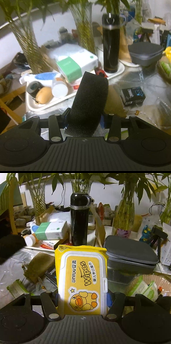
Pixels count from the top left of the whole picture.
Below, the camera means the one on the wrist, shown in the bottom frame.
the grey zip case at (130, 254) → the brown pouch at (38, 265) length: 12.9 inches
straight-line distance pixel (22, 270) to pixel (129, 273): 16.3 inches
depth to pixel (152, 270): 11.5 inches
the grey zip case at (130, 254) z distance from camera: 11.8 inches
